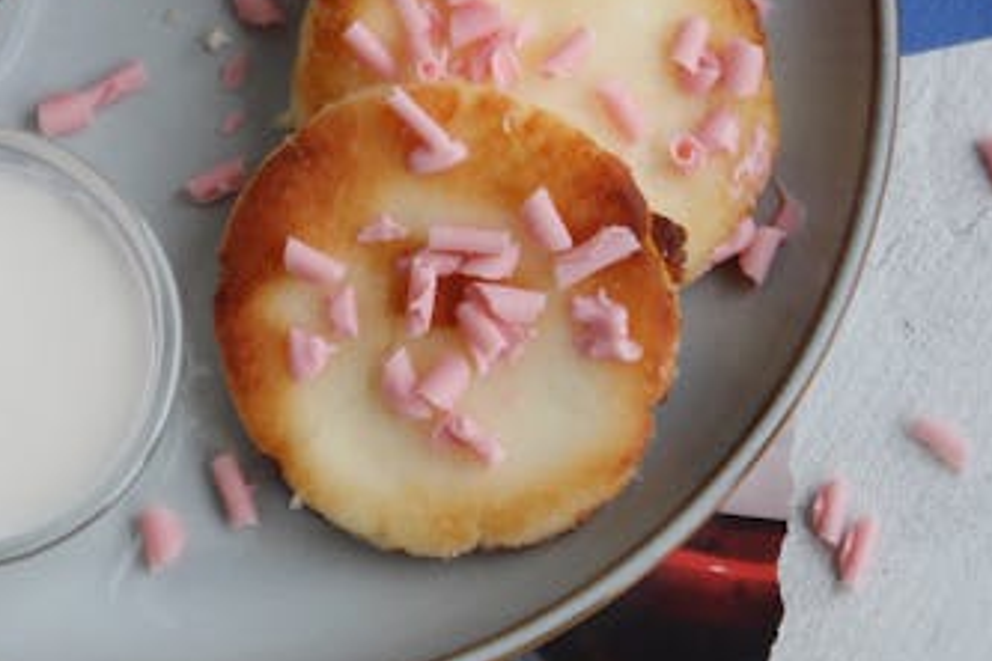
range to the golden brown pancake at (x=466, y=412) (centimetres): 59.4
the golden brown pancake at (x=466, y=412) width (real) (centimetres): 7.3
